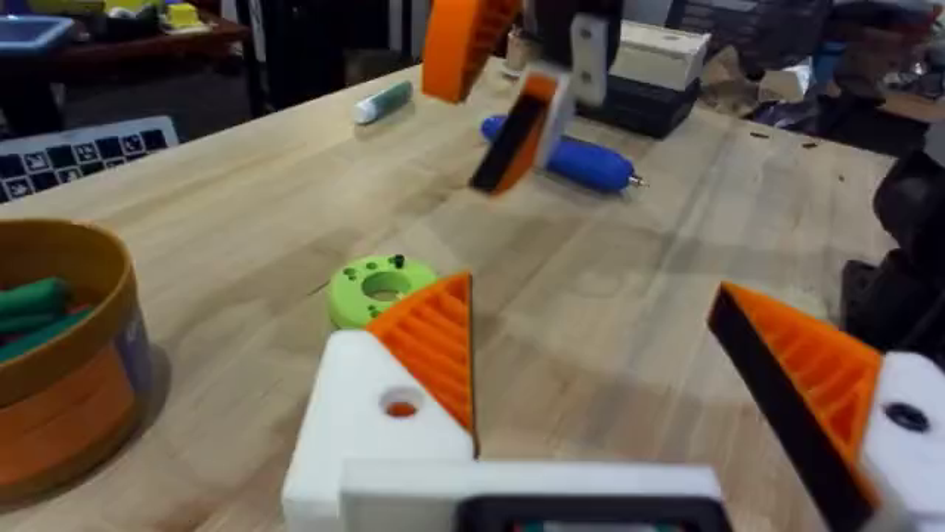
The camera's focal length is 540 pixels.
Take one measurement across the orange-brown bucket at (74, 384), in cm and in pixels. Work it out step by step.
Real size ~ 14.5 cm
Edges: (74, 223), (74, 478)
Apparent size = 478 - 223 = 255 px
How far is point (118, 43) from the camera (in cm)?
125.2
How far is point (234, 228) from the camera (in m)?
0.504
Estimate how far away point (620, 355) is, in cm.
41.0
